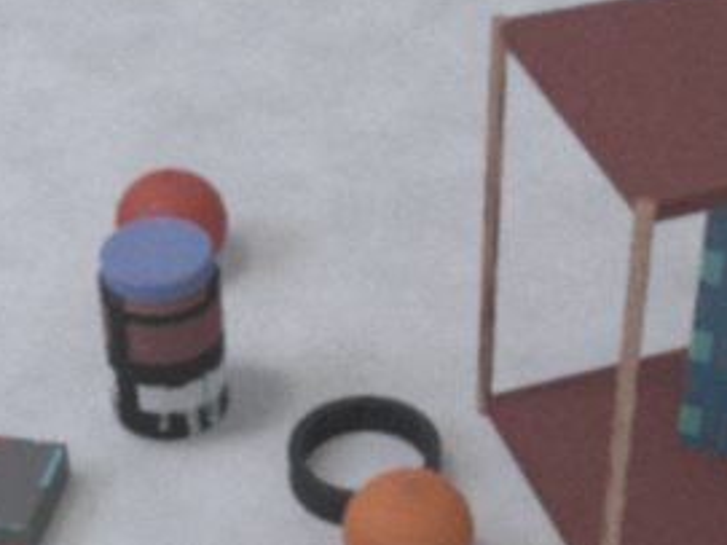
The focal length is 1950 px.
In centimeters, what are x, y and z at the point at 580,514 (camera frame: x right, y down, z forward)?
(12.8, 14.2, 113.8)

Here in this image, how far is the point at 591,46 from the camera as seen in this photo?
3.390ft

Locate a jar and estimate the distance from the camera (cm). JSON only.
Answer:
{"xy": [164, 328], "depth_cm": 114.8}

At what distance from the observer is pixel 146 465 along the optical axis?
1194mm

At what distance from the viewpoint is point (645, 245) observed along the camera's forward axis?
3.048 feet

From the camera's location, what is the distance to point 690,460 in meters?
1.173

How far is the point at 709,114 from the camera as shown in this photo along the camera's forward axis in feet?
3.223

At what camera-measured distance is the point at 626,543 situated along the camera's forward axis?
1.119 meters

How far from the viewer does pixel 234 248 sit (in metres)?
1.365

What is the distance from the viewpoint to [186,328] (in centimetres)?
115.3

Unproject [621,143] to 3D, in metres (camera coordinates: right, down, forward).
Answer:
(0.127, -0.064, 0.961)
